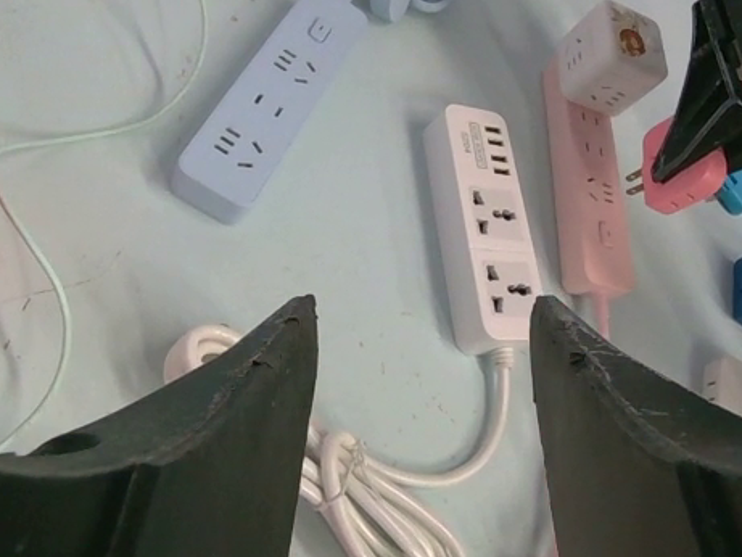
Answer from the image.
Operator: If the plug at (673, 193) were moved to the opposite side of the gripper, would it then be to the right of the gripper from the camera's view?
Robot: no
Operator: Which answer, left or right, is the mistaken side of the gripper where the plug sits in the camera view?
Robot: left
